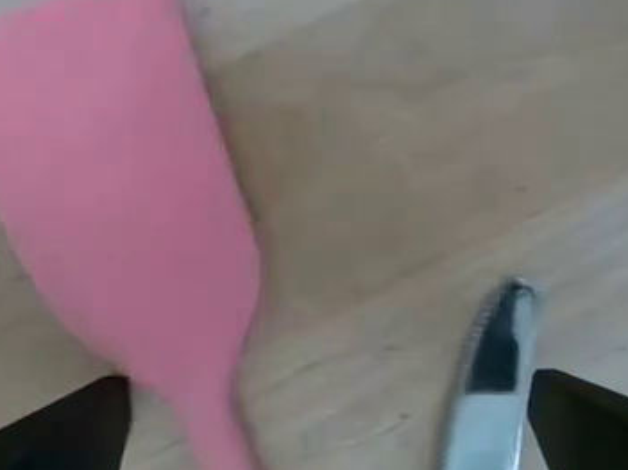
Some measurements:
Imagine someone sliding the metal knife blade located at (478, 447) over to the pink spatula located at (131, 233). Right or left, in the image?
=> Left.
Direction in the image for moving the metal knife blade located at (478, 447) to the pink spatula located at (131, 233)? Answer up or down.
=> Up.
